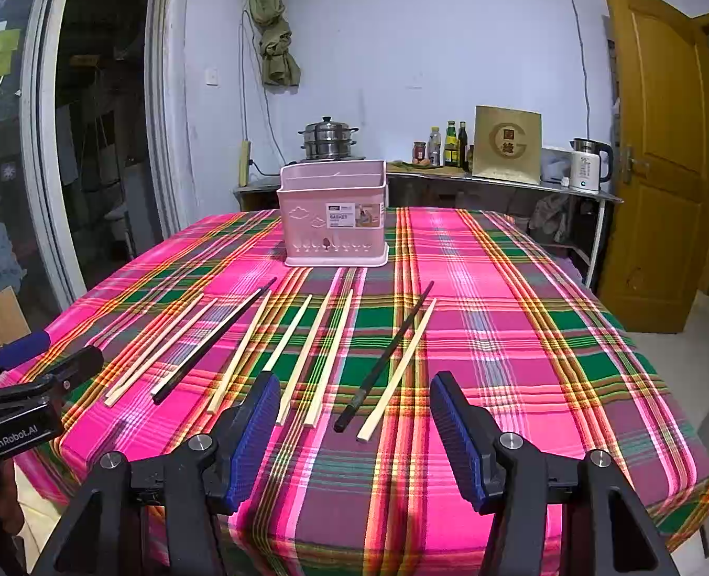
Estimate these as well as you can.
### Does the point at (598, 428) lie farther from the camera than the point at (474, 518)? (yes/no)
Yes.

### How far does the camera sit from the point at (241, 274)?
434 mm.

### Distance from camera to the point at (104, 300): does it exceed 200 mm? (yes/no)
Yes.

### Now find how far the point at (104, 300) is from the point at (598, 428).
607 mm.

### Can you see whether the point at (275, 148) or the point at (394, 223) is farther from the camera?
The point at (275, 148).

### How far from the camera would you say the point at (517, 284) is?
367 mm.

